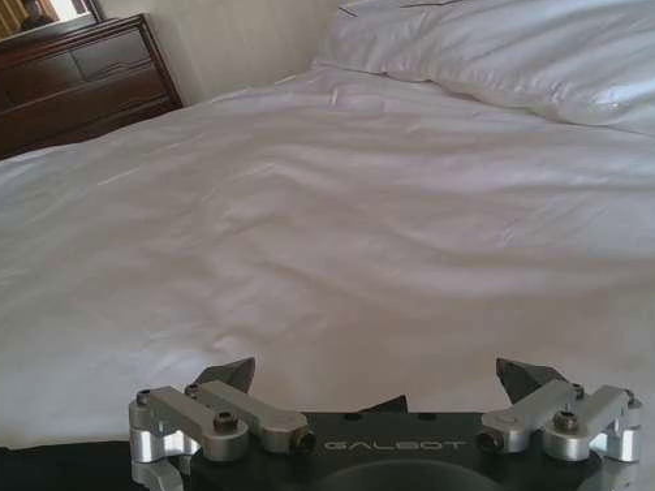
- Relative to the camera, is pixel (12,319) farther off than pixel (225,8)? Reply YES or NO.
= NO.
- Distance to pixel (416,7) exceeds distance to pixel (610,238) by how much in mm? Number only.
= 540
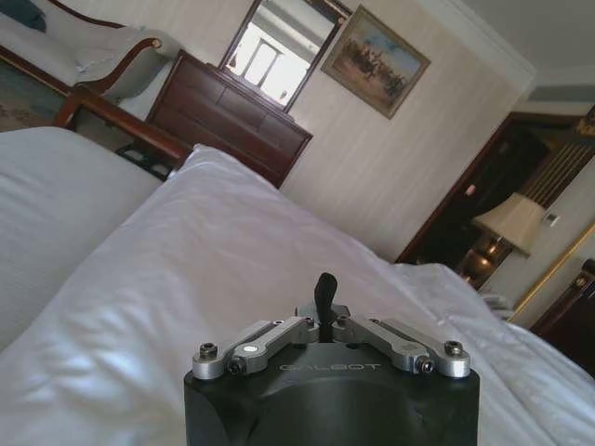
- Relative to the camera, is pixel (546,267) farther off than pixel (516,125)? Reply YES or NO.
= NO.
